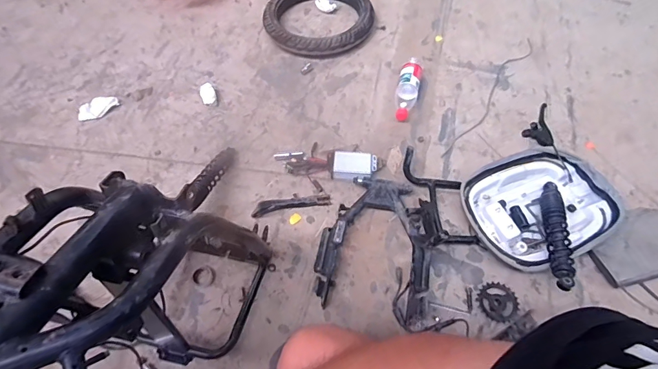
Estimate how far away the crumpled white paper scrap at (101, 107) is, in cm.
117.1
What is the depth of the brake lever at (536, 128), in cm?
109.3
